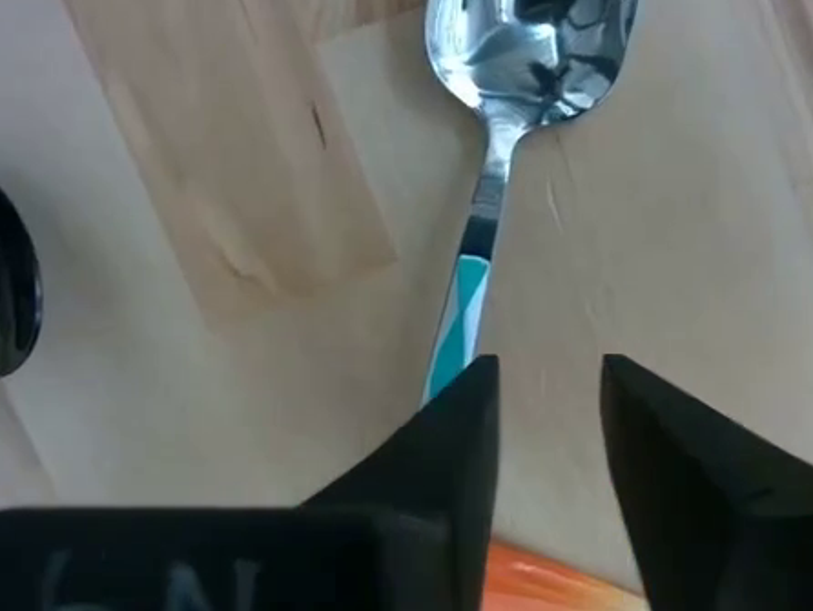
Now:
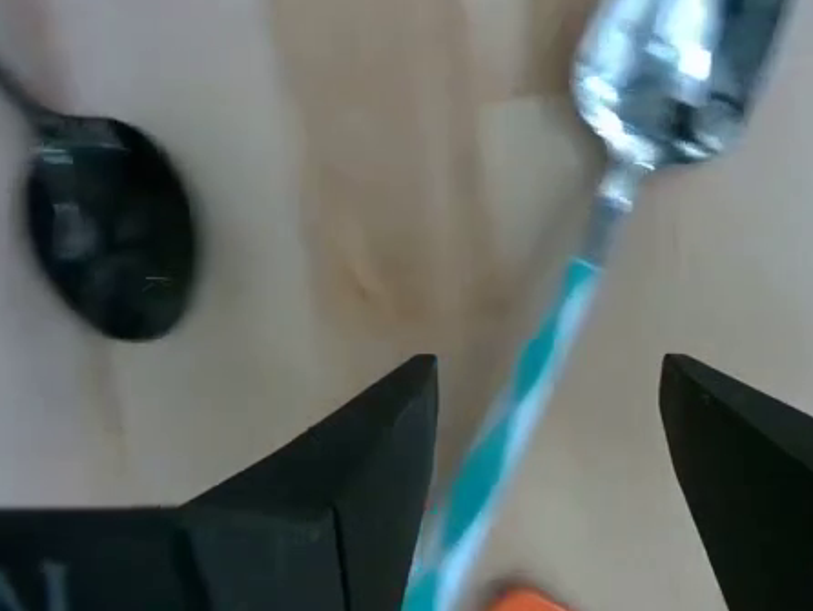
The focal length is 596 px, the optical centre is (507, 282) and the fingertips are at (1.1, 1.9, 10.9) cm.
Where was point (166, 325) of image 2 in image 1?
[15, 352]
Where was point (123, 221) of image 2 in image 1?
out of view
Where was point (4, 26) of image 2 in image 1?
out of view
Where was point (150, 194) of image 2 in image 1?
out of view
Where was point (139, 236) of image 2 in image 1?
out of view
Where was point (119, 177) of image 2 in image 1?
out of view
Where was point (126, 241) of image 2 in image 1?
out of view
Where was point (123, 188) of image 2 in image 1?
out of view
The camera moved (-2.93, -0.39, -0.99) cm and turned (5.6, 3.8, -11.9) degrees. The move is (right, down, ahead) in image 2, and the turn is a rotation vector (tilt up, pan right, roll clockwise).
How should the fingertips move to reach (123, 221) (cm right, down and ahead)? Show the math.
In image 1: out of view, so can't triangulate
Estimated depth ~ 11.6 cm
Right of the camera = (x - centre x) * depth / focal length = (123 - 507) * 11.6 / 596 = -7.5 cm
Down from the camera = (y - centre y) * depth / focal length = (221 - 282) * 11.6 / 596 = -1.2 cm
From the fingertips = (right, down, depth) - fingertips = (-7.5, -1.2, 11.6) - (1.1, 1.9, 10.9) = (-8.6, -3.1, 0.7) cm
Between the fingers? no
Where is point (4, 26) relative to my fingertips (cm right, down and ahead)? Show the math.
In image 1: out of view, so can't triangulate
Estimated depth ~ 12.4 cm
Right of the camera ~ -10.6 cm
Down from the camera ~ -5.4 cm
From the fingertips = (right, down, depth) - fingertips = (-10.6, -5.4, 12.4) - (1.1, 1.9, 10.9) = (-11.7, -7.3, 1.5) cm
Between the fingers? no
